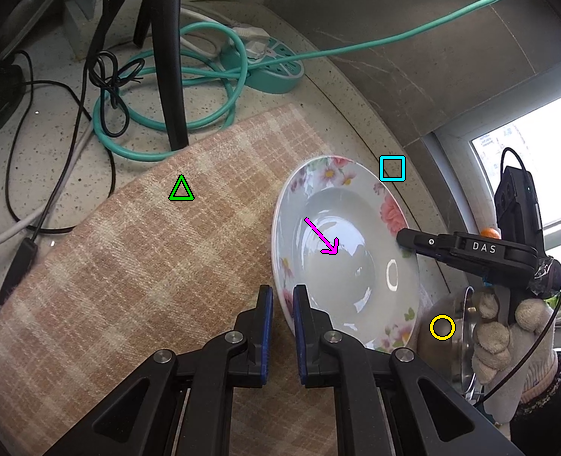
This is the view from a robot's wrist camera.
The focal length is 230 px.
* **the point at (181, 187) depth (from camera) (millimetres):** 138
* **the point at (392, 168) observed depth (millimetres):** 345
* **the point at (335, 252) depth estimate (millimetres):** 192
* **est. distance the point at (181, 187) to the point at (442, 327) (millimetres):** 287
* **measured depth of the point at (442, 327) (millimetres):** 197
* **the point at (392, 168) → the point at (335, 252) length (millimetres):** 239
